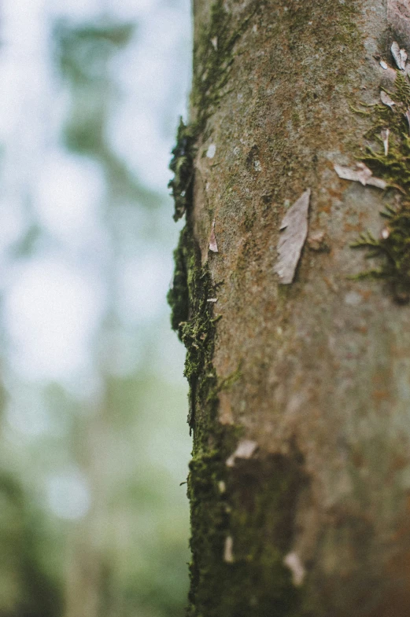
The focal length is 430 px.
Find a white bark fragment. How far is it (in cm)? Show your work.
Pixel: (292, 238)
Edge pixels: (282, 284), (308, 189)
Span in pixels = √((308 - 282)² + (284 - 189)²) = 98 px
Actual span ≈ 4.4 cm
Depth = focal length · actual span / span in pixels = 430 · 4.4 / 98 = 19.3 cm
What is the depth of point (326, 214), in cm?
19.2
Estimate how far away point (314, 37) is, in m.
0.224
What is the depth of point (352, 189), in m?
0.195
